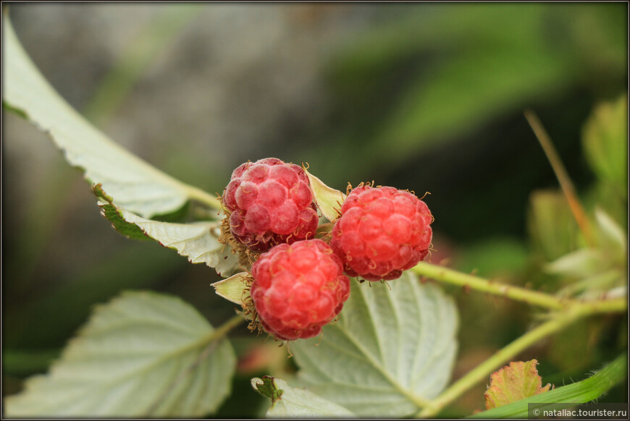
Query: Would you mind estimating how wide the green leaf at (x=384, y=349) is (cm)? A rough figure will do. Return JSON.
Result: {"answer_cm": 3}
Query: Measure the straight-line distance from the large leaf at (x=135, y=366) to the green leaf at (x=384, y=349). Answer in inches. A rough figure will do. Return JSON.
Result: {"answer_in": 2}
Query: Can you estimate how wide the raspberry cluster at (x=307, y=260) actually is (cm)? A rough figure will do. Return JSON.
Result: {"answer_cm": 3}
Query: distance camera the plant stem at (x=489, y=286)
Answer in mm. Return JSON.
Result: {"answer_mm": 101}
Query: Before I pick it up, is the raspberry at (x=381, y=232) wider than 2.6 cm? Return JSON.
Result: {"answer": false}
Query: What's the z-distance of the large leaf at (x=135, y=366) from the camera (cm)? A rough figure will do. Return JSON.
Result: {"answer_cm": 12}
